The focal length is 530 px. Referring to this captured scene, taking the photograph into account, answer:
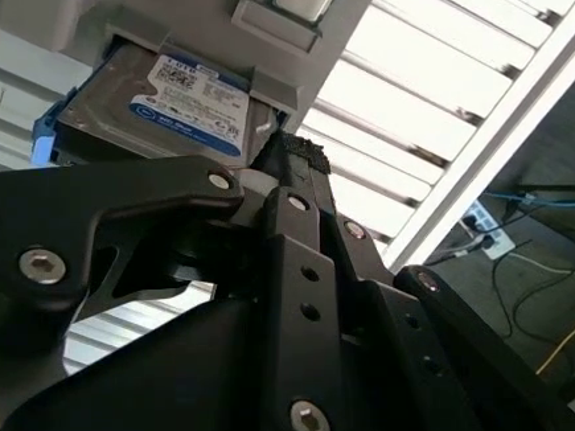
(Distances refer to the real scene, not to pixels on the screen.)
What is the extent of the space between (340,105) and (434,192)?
0.107 metres

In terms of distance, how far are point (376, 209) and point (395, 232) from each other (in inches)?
1.12

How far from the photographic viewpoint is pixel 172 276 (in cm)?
10.7

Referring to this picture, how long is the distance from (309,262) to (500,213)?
4.681 ft

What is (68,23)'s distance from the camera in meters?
0.202

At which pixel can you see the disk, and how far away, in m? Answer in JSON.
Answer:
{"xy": [173, 106], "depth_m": 0.268}

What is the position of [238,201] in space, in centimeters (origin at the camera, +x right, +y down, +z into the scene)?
(-1.0, -0.3, 11.1)

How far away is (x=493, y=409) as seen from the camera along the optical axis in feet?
0.329

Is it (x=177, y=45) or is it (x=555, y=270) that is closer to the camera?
(x=177, y=45)

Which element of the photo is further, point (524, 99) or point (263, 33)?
point (524, 99)

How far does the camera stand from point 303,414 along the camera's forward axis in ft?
0.216

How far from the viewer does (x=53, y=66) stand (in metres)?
0.356

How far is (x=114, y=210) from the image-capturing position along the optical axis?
0.087m

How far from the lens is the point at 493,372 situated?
101 millimetres

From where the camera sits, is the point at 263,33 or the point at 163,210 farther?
the point at 263,33

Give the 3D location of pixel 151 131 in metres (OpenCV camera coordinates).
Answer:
(-0.063, -0.039, 0.239)

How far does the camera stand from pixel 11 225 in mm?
73
